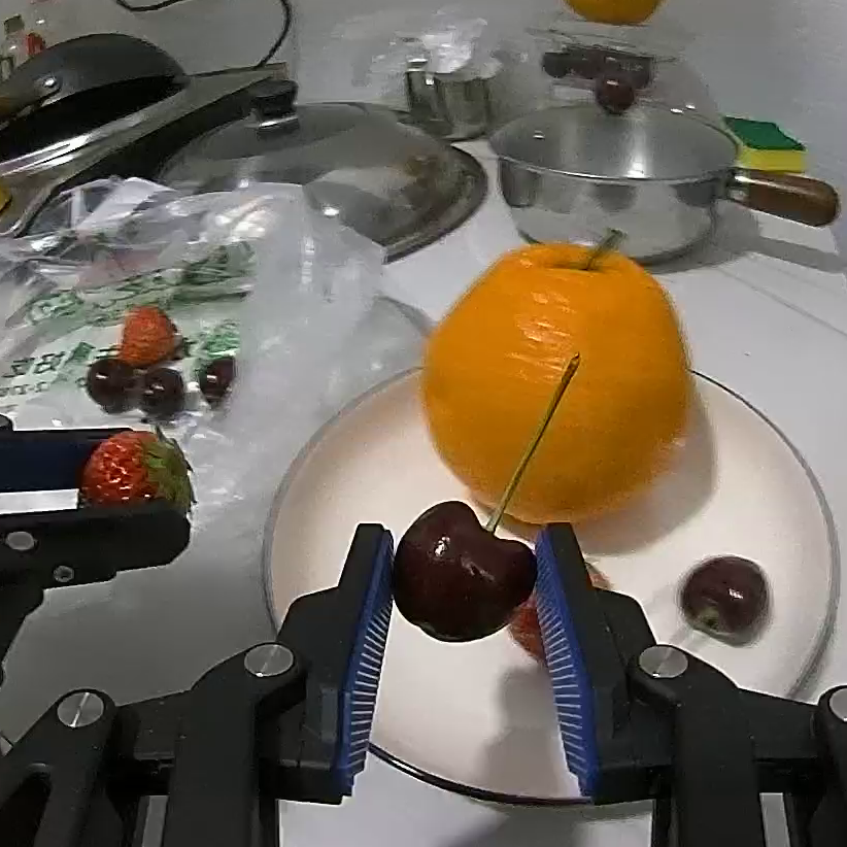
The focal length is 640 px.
direction to move the orange-red strawberry near [136, 465] to reach the white plate near [468, 716], left or right: right
The white plate near [468, 716] is the target; the vertical direction the orange near [497, 358] needs to travel in the image is down.
The orange-red strawberry near [136, 465] is the target; the vertical direction the white plate near [468, 716] needs to travel in the image is up.
If the robot picked up the orange near [497, 358], it would carry it to the orange-red strawberry near [136, 465] by moving it to the left in the frame.
